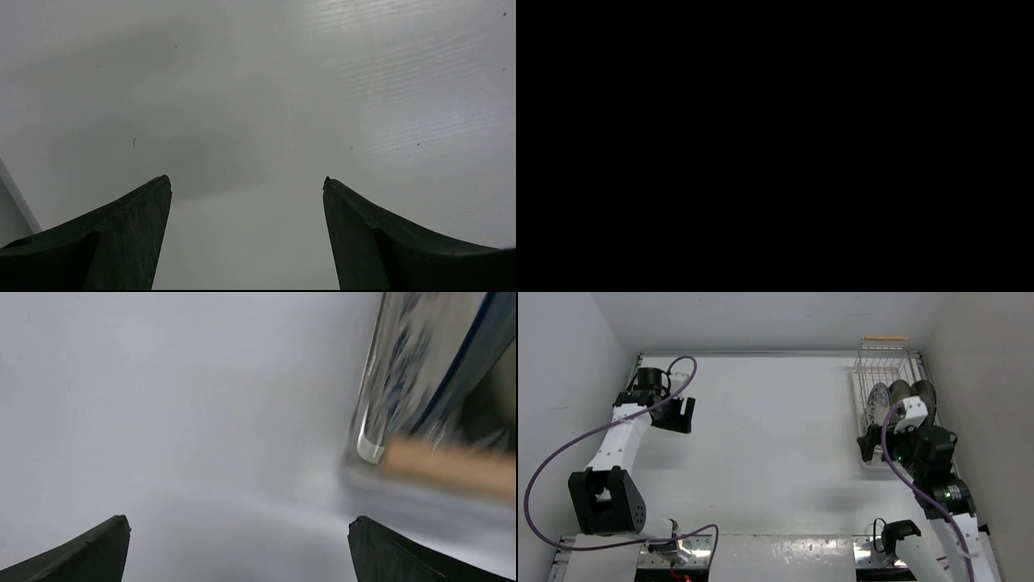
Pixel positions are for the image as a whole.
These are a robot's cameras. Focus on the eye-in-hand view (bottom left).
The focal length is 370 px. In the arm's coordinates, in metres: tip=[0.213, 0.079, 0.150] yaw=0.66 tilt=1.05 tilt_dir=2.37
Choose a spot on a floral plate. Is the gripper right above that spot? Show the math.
Floral plate: at (425, 332)
Going straight down, the gripper lands at: (288, 528)
Gap right in the image ~ 0.116 m
Gap up in the image ~ 0.152 m
Image right, in the arm's axes = (cos(yaw), sin(yaw)) = (cos(0.66), sin(0.66)) = (0.790, 0.613)
Image up, in the arm's axes = (-sin(yaw), cos(yaw)) = (-0.613, 0.790)
Move = gap right * image right + gap up * image up = 0.116 * (0.790, 0.613) + 0.152 * (-0.613, 0.790) = (-0.002, 0.191) m
New position = tip + move = (0.213, 0.079) + (-0.002, 0.191) = (0.211, 0.270) m
Length of the move = sqrt((-0.002)**2 + 0.191**2) = 0.191 m
Lined up (within 0.02 m)? 0.191 >= 0.02, so no
